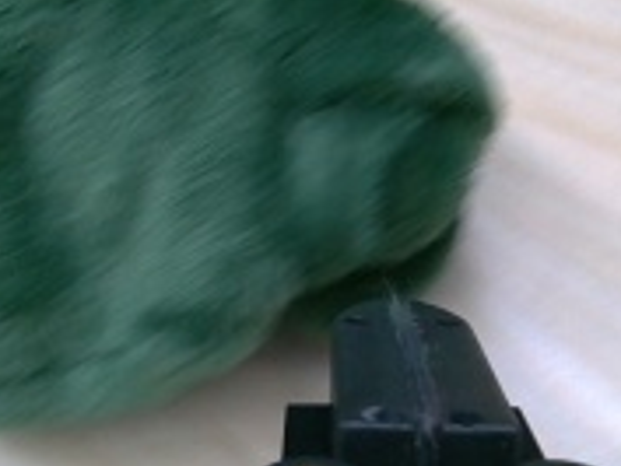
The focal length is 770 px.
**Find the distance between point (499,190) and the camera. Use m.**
0.19 meters

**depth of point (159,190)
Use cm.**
14 centimeters

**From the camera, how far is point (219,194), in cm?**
13 centimeters

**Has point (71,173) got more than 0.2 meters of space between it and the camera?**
no

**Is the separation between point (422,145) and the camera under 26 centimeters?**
yes

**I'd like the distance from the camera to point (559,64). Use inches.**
8 inches

